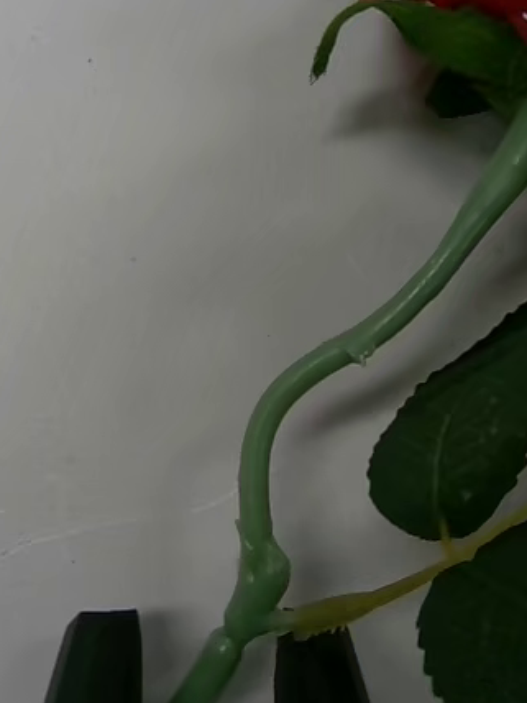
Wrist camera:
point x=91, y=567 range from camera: 0.11 meters
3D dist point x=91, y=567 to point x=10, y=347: 0.04 meters
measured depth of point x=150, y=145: 0.12 meters
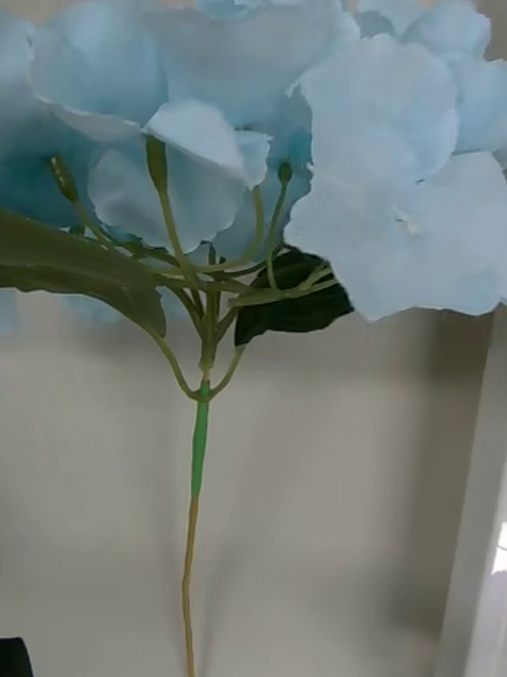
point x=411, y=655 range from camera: 0.24 meters
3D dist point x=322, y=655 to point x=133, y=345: 0.16 meters
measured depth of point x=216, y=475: 0.23 meters
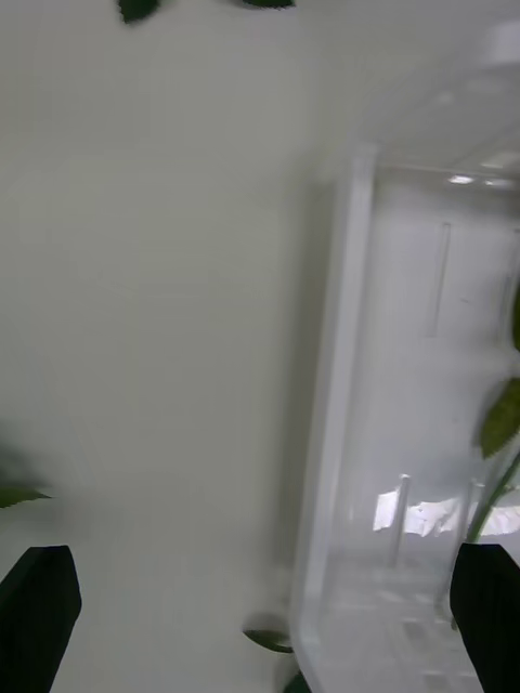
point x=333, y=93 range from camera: 0.26 meters
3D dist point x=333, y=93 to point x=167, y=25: 0.11 meters
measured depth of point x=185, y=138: 0.27 meters
